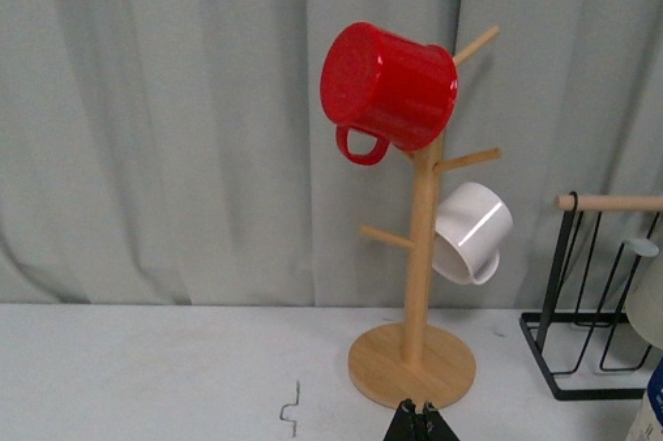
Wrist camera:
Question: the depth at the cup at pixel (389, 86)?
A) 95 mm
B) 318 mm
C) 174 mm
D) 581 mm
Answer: B

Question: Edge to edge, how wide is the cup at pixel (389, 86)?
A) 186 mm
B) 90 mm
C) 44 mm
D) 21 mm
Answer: B

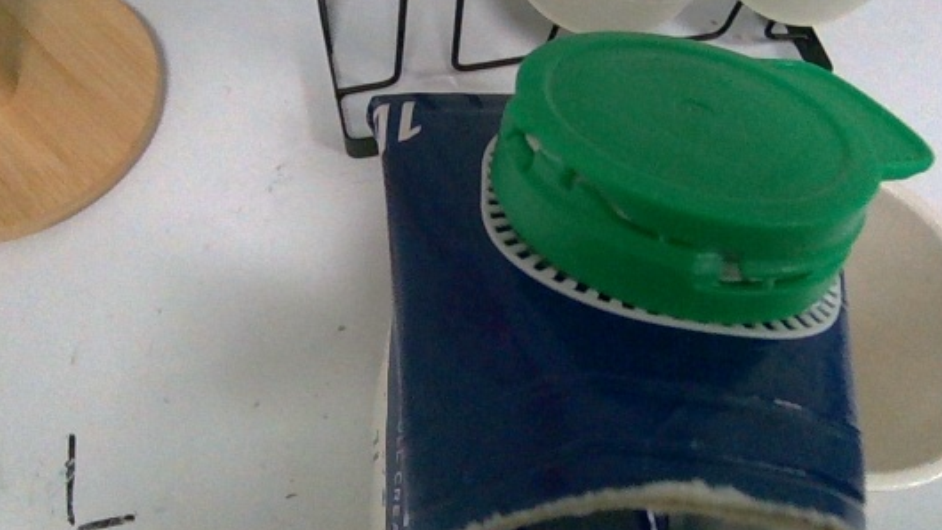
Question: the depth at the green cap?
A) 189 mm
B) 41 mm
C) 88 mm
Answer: C

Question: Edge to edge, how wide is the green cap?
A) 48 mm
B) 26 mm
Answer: A

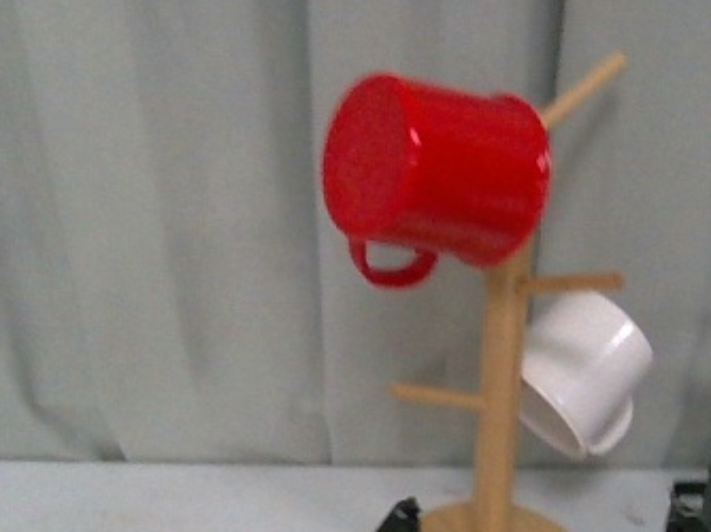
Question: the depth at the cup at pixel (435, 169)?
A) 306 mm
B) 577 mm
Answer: A

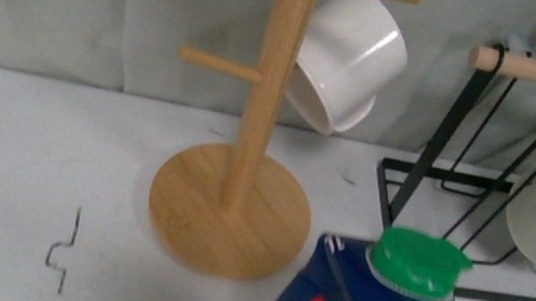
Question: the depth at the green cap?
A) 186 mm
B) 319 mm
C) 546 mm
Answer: A

